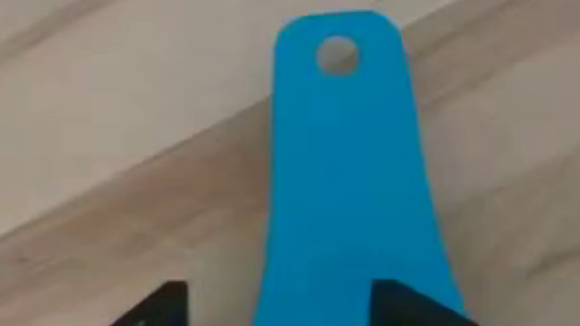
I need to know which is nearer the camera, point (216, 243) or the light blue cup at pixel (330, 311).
the light blue cup at pixel (330, 311)
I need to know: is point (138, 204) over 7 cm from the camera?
yes
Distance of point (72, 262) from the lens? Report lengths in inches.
7 in
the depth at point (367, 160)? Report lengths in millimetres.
142 mm
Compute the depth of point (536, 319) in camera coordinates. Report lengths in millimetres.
171 mm
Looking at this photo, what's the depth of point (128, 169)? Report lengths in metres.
0.17 m
